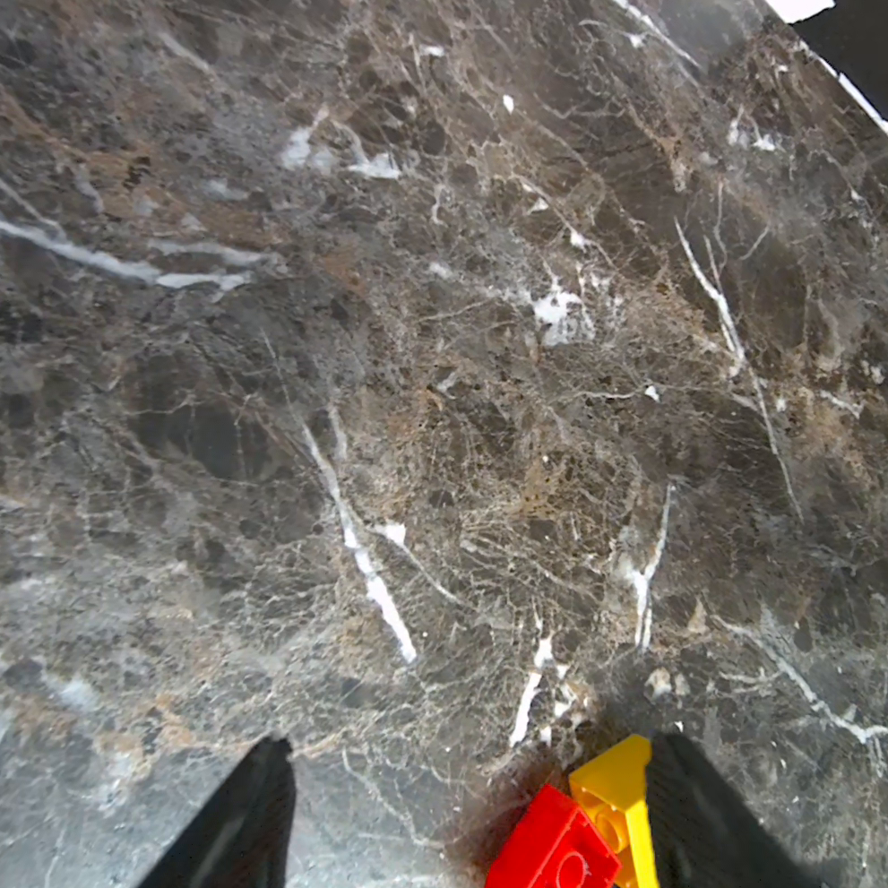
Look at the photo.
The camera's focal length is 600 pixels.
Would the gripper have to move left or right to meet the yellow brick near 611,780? Right for the yellow brick near 611,780.
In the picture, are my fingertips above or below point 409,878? The fingertips appear above point 409,878 in the picture.
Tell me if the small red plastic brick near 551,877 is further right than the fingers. yes
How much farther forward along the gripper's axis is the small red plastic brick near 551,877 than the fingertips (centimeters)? Around 5.5 centimeters forward.
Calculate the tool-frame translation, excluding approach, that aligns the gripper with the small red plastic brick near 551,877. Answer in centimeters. It's 3.1 centimeters right and 13.5 centimeters down in the gripper's frame.
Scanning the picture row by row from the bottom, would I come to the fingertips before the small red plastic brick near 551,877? No.
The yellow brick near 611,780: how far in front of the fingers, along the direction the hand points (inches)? 3.3 inches ahead.
